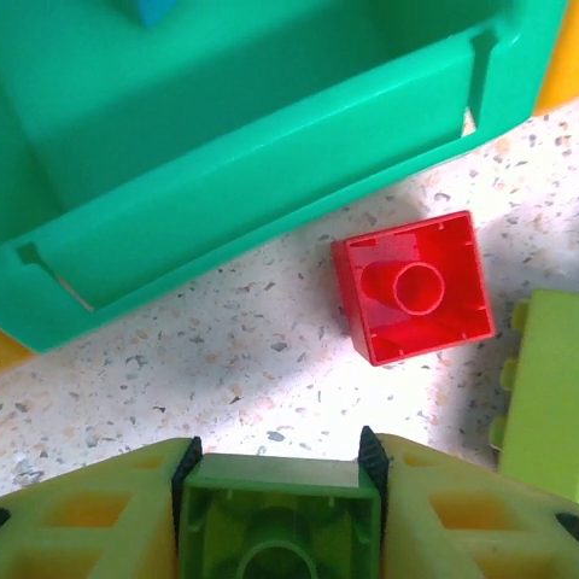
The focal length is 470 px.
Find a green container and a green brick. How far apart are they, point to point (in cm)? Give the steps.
Green container: at (86, 157), depth ≈ 12.5 cm
Green brick: at (263, 518), depth ≈ 7.4 cm
Gap across the image ≈ 8.6 cm
Depth gap = 12.5 − 7.4 = 5.1 cm
Total distance = √(gap across the image² + depth gap²) = √(8.6² + 5.1²) = 10.0 cm
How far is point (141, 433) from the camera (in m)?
0.135
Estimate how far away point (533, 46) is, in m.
0.084
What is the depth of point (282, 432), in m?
0.137
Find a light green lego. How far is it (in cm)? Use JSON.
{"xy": [568, 380], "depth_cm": 10.9}
